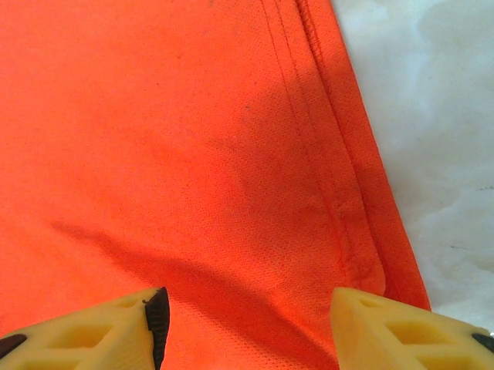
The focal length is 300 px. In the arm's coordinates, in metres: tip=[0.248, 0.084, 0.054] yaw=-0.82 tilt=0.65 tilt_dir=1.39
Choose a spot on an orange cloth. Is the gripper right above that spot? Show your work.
Orange cloth: pixel (189, 150)
Going straight down, the gripper lands at: (287, 274)
Error right in the picture ≈ -0.052 m
Error up in the picture ≈ 0.058 m
Picture right, in the arm's axes = (cos(yaw), sin(yaw)) = (cos(-0.82), sin(-0.82)) = (0.682, -0.731)
Picture up, in the arm's axes = (-sin(yaw), cos(yaw)) = (0.731, 0.682)
Move = error right × picture right + error up × picture up = -0.052 × (0.682, -0.731) + 0.058 × (0.731, 0.682) = (0.007, 0.078) m
Goal = tip + move = (0.248, 0.084) + (0.007, 0.078) = (0.255, 0.162) m
Length of the move = √(0.007² + 0.078²) = 0.078 m
Lined up (within 0.02 m)? 0.078 ≥ 0.02, so no
